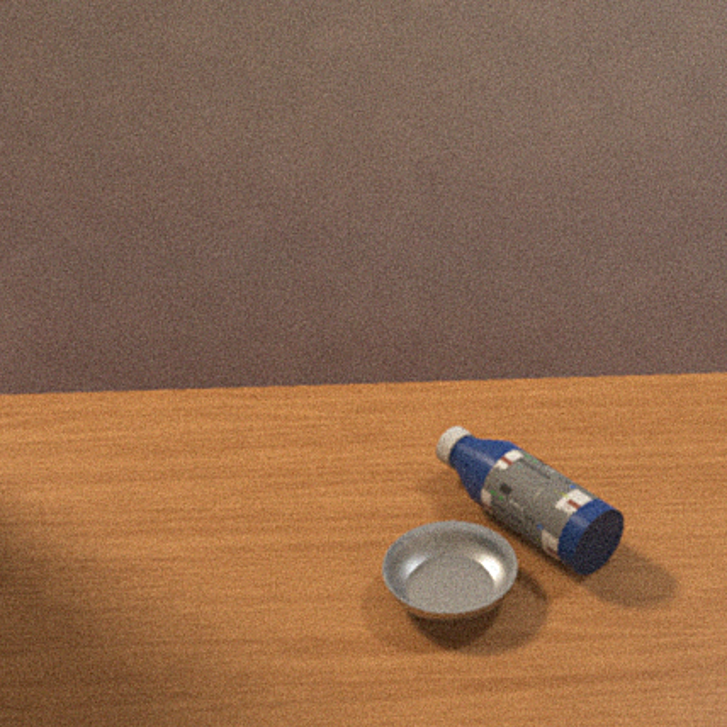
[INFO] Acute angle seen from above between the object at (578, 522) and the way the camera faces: 36 degrees
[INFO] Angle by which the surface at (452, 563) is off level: 1 degree
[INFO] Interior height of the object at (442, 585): 18 mm
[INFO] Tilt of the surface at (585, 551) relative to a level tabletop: 89 degrees
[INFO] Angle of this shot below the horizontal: 34 degrees
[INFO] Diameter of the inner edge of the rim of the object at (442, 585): 88 mm
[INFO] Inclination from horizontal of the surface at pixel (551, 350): 90 degrees
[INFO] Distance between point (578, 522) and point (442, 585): 102 mm
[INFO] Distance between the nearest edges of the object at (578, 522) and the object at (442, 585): 17 mm
